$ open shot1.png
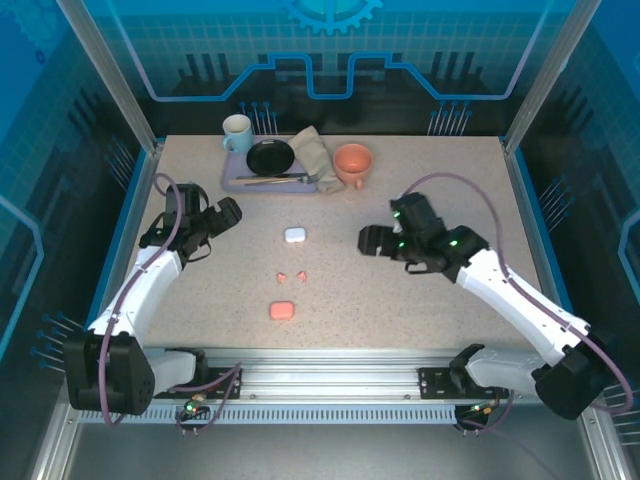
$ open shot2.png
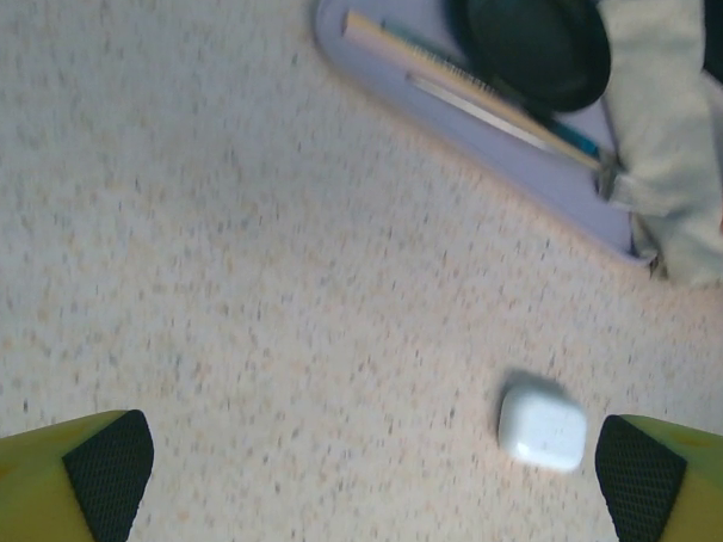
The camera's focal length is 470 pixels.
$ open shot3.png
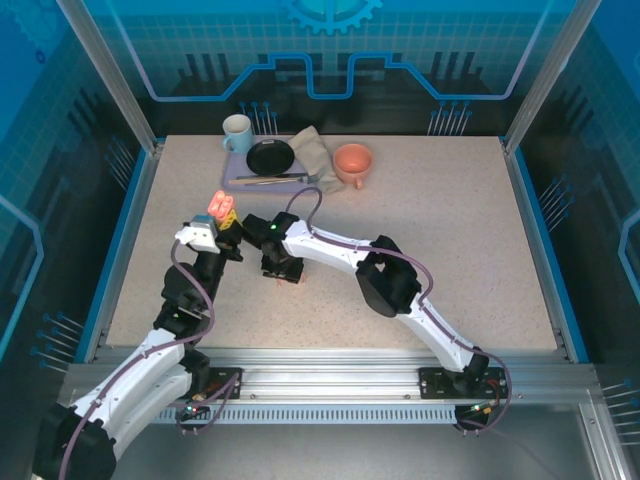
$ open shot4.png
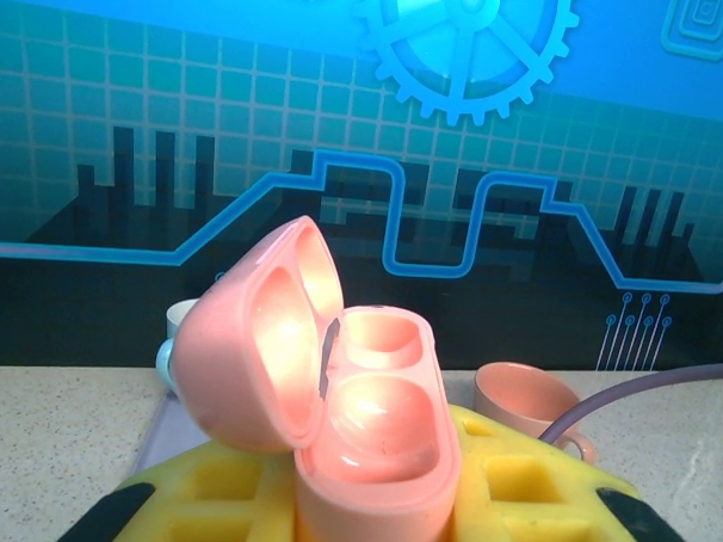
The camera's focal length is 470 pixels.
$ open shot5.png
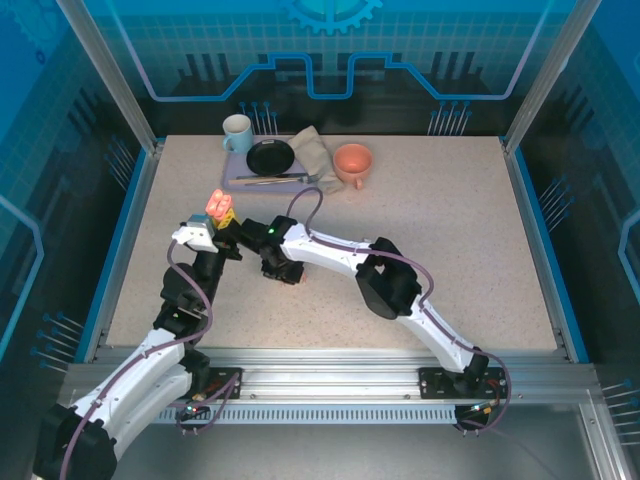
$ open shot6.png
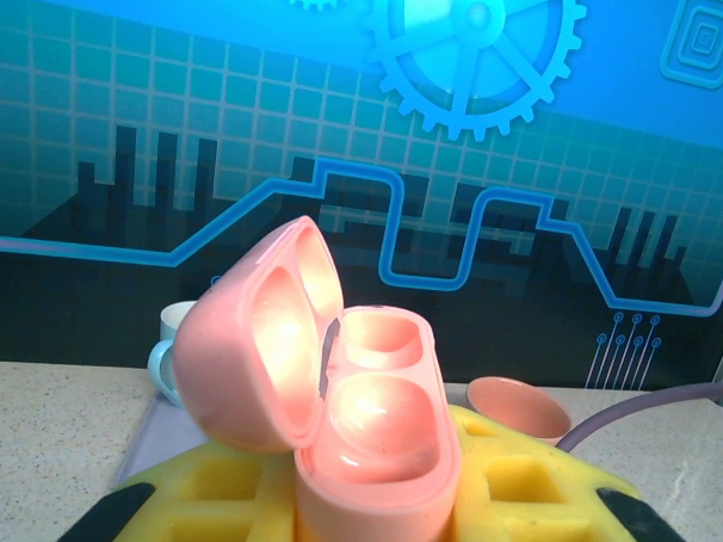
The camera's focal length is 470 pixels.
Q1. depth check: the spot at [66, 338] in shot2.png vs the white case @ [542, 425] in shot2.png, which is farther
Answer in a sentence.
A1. Seen from the camera, of the spot at [66, 338] in shot2.png and the white case @ [542, 425] in shot2.png the further one is the white case @ [542, 425] in shot2.png.

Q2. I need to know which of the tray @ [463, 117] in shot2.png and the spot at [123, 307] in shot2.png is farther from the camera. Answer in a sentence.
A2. Between the spot at [123, 307] in shot2.png and the tray @ [463, 117] in shot2.png, the one that lies farther from the camera is the tray @ [463, 117] in shot2.png.

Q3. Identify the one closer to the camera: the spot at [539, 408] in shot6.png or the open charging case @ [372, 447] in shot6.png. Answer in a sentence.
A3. Between the spot at [539, 408] in shot6.png and the open charging case @ [372, 447] in shot6.png, the lens is nearest to the open charging case @ [372, 447] in shot6.png.

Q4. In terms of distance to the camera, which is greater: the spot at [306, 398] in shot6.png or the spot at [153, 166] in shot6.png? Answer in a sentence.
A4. Of the spot at [306, 398] in shot6.png and the spot at [153, 166] in shot6.png, the one farther from the camera is the spot at [153, 166] in shot6.png.

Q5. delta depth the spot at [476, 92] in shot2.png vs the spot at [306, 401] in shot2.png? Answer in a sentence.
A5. Measured from the camera, the spot at [476, 92] in shot2.png sits behind the spot at [306, 401] in shot2.png by 7.3 cm.

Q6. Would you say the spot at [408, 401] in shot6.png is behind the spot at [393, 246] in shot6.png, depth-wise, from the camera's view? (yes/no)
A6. No.

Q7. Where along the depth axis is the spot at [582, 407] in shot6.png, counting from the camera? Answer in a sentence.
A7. By my estimate, the spot at [582, 407] in shot6.png is 69.1 cm from the camera.

